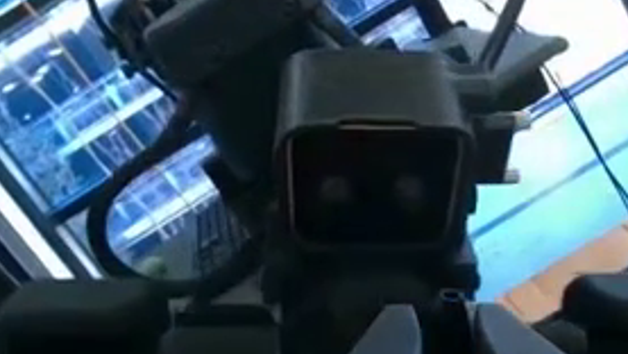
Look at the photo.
Q: Depth estimate for the spot at pixel <82, 221>, please. [cm] Round it.
A: Roughly 356 cm from the viewpoint.
Q: Estimate how far from the lens the spot at pixel <474, 336> is. [cm] Round it.
A: It's about 9 cm away.
Q: Find the distance between the spot at pixel <599, 89> and the camera. [cm] Round it.
A: Roughly 350 cm.
Q: What's the depth of the spot at pixel <291, 200> in this frame (cm)? Round it.
A: Roughly 19 cm from the viewpoint.
